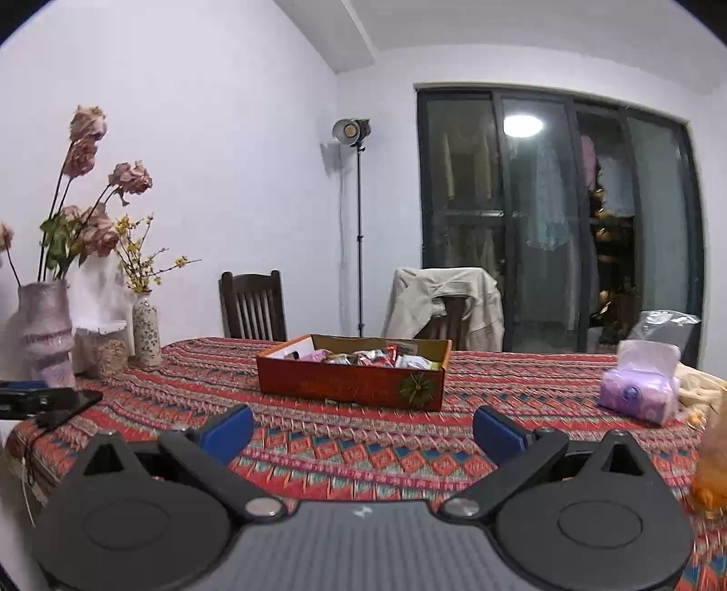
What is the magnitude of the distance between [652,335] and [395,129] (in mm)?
2094

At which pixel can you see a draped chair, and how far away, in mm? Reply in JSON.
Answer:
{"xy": [449, 303], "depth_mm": 1513}

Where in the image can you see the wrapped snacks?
[364, 357]

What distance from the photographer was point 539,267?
2.128 metres

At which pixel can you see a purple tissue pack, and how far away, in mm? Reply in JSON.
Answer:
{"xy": [639, 393], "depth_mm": 383}

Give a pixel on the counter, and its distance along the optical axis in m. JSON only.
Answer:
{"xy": [364, 448], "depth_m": 0.399}

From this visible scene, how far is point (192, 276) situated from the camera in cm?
103.8

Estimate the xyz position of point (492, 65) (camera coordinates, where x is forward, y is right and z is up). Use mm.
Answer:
(1749, 919, 1897)

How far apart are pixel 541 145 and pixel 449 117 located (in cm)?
69.7

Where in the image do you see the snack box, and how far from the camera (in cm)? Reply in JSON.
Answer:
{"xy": [352, 380], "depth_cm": 53.0}

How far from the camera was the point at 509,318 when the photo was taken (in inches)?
84.79

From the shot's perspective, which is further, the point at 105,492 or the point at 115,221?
the point at 115,221

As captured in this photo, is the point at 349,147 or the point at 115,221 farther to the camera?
the point at 349,147

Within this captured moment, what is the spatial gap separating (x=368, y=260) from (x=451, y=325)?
857 millimetres

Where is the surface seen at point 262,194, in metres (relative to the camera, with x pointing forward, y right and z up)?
(1.392, -0.466, 0.603)

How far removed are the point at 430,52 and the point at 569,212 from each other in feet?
5.103

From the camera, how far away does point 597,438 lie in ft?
1.181

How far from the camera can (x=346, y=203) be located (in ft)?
6.842

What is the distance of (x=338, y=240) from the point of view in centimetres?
216.0

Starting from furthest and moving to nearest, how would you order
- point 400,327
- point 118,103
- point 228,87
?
1. point 400,327
2. point 228,87
3. point 118,103

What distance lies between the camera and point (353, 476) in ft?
1.108

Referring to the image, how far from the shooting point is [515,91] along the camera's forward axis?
180.4cm
